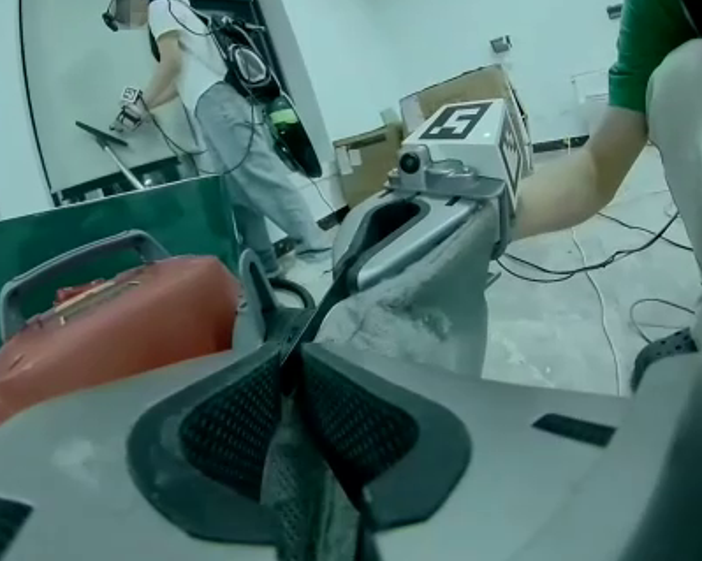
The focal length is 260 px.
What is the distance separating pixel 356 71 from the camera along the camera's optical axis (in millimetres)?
1799

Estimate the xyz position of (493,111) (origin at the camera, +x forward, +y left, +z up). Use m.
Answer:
(0.181, -0.121, 0.125)

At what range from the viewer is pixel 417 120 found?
48.32 inches

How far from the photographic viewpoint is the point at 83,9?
0.437 metres

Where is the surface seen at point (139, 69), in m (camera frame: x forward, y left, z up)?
(0.787, 1.030, 1.039)

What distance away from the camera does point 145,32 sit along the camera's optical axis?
28.79 inches

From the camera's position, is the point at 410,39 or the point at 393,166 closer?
the point at 393,166

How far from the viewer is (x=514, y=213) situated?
19.9 cm

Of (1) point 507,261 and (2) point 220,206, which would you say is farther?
(1) point 507,261

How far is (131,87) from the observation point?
2.565 feet

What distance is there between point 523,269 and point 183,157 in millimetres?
1559

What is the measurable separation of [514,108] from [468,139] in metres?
1.171

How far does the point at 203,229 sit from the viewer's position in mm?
599

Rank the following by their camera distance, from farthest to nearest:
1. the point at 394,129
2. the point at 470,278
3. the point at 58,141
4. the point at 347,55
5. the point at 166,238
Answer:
the point at 347,55 → the point at 394,129 → the point at 58,141 → the point at 166,238 → the point at 470,278

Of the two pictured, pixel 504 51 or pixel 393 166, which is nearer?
pixel 393 166

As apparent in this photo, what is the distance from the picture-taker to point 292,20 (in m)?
1.258

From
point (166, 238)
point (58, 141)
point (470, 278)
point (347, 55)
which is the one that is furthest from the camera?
point (347, 55)

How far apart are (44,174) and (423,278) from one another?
1.429 m

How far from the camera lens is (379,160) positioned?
145.3 centimetres

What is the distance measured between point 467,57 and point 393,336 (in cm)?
290.7

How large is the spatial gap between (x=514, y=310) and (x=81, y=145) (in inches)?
67.79

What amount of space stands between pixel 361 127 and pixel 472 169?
2032 millimetres

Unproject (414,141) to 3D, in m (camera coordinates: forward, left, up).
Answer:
(0.216, -0.060, 0.118)
